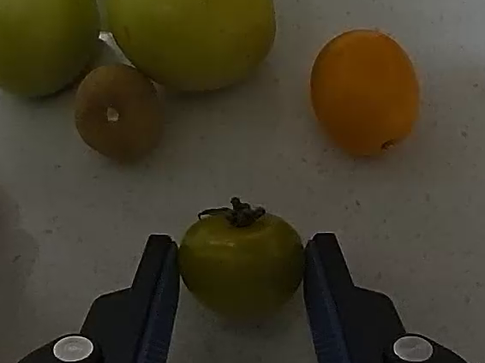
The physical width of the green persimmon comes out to 2.9 centimetres.
